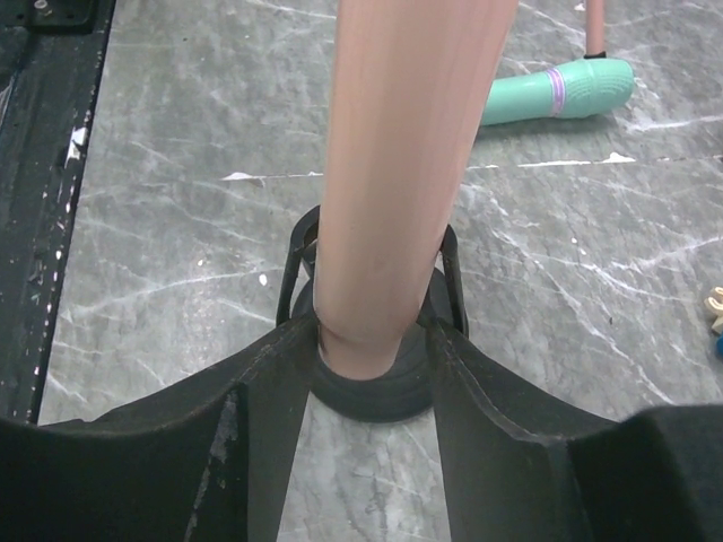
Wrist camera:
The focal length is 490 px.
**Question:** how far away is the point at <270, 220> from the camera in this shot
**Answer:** about 35.9 cm

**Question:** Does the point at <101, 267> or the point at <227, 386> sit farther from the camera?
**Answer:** the point at <101, 267>

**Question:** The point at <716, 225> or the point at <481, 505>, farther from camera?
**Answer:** the point at <716, 225>

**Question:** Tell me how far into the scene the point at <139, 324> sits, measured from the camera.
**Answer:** about 32.6 cm

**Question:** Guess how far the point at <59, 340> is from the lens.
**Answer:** about 32.1 cm

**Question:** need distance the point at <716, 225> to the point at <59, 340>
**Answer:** about 47.7 cm

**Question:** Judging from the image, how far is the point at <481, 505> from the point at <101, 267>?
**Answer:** about 33.5 cm

